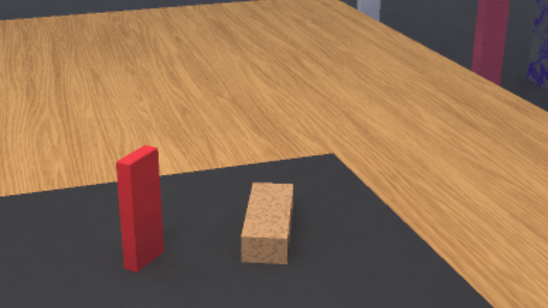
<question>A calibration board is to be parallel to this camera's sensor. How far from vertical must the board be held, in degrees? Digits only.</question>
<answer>23</answer>
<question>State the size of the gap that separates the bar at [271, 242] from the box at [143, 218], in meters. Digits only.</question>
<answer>0.06</answer>
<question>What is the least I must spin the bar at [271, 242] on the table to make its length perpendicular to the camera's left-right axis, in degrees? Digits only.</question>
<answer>4</answer>
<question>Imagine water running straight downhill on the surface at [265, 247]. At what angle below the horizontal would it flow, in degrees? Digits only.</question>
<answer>90</answer>
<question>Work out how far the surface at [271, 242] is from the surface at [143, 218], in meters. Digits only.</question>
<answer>0.09</answer>
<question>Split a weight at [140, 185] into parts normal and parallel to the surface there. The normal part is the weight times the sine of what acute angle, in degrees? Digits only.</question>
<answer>0</answer>
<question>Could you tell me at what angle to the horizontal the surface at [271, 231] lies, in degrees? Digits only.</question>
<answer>1</answer>
